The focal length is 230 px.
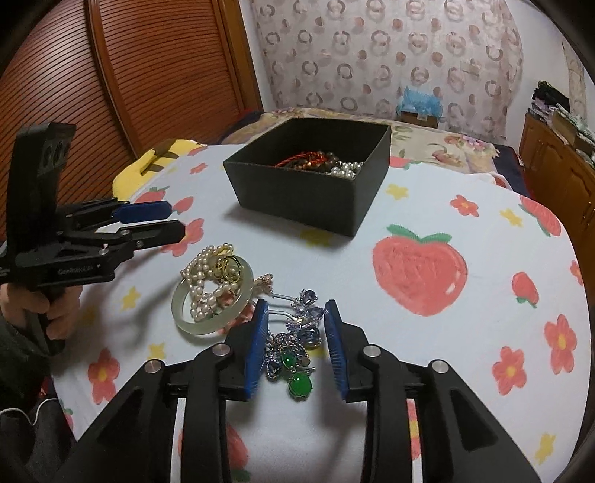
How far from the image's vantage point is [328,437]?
3.70 inches

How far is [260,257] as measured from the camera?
0.188 metres

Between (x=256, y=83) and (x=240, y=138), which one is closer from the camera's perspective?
(x=240, y=138)

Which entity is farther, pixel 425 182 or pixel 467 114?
pixel 467 114

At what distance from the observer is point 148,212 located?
185 millimetres

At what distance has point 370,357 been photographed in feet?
0.238

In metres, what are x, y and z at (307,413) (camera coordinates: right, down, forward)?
(0.006, 0.092, 0.106)

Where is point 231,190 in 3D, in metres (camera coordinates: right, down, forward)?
(-0.081, -0.075, 0.269)

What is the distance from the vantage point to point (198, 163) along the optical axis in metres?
0.359

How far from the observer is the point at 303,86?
5.711ft

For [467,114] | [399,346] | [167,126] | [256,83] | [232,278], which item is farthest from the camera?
[256,83]

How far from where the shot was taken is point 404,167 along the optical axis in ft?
0.809

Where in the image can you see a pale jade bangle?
[186,320]

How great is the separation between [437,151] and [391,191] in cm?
89.5

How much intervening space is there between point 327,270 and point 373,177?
93 mm

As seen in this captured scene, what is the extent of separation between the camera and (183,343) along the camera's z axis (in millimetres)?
145

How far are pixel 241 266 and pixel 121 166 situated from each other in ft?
3.019

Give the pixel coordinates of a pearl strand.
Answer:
[208, 275]

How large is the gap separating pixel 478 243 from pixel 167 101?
1.131 metres
